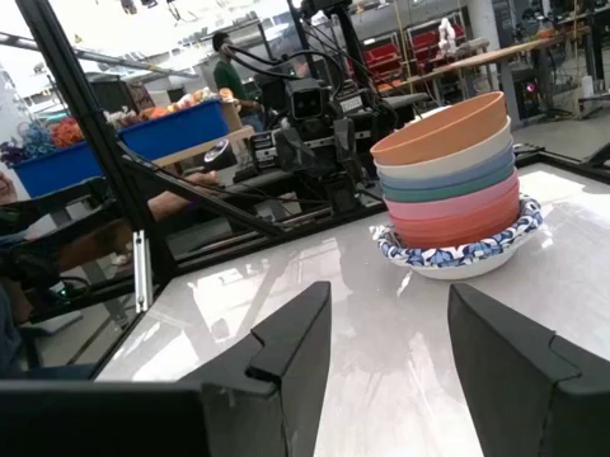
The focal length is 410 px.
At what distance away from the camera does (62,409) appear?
0.037m

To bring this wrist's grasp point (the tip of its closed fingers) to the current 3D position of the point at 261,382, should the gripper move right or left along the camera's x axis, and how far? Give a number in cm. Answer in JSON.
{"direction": "left", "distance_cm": 2.8}

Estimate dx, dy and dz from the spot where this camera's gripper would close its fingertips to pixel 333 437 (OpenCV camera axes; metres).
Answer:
(0.001, 0.145, 0.214)

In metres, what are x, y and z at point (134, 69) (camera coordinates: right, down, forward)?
(-1.920, -1.811, 4.890)

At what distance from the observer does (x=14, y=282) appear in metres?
0.919

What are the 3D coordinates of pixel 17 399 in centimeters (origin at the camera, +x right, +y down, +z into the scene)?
(-2.4, 1.5, 3.8)

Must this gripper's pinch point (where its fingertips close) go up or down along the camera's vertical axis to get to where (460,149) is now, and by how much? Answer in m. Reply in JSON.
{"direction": "up", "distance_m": 0.098}

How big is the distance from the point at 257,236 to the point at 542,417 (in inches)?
34.07

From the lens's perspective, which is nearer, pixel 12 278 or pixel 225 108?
pixel 12 278

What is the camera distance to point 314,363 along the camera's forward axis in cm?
8.1

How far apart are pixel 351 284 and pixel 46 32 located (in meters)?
0.661

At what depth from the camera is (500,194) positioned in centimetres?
41.0

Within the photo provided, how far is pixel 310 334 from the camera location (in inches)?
3.04

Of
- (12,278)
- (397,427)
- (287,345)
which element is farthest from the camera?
(12,278)

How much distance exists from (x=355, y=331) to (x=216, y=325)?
0.733 ft

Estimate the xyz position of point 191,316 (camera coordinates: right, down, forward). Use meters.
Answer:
(-0.168, 0.132, 0.638)

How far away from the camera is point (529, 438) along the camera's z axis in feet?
0.199

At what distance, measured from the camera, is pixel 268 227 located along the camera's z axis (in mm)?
867

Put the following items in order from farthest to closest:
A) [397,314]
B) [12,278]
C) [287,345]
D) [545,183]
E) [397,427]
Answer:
[12,278] > [545,183] > [397,314] > [397,427] > [287,345]

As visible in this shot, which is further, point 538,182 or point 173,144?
point 173,144

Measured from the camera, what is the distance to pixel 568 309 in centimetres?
33.5

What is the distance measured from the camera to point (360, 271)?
58.2 centimetres

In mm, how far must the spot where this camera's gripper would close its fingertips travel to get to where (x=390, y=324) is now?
339

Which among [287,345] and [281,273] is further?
[281,273]

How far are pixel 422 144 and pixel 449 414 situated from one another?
24.8 centimetres

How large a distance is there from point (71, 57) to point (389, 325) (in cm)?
71.4

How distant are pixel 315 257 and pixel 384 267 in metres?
0.152
